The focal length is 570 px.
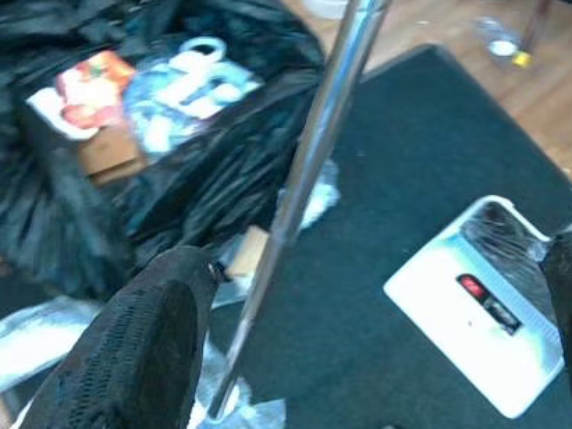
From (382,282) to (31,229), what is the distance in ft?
1.554

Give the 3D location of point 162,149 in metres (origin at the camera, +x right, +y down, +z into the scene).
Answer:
(-0.161, -0.087, 0.761)

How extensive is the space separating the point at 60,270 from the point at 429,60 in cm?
73.6

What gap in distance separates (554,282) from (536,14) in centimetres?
110.6

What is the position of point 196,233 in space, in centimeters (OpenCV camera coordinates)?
(-11.3, 2.3, 74.8)

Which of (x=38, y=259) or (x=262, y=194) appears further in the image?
(x=262, y=194)

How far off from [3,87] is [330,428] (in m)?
0.613

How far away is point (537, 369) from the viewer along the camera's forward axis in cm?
80.3

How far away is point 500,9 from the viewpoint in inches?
44.02

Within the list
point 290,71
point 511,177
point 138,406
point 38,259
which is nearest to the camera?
point 138,406

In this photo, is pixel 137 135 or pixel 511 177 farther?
pixel 511 177

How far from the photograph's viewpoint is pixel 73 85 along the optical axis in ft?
2.523

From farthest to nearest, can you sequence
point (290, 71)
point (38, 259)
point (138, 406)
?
point (290, 71) > point (38, 259) > point (138, 406)

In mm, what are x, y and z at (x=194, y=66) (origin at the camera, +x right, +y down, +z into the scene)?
(-131, -215, 821)

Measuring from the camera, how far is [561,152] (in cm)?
98.8

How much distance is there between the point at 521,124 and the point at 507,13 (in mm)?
282

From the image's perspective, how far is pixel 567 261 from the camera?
9.0 centimetres

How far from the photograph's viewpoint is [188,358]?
9.3 cm

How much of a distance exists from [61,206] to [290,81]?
323mm

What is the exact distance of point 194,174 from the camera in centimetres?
72.7

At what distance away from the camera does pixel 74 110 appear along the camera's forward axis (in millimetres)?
767

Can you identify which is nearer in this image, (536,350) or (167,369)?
(167,369)

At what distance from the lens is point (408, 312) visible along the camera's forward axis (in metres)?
0.830
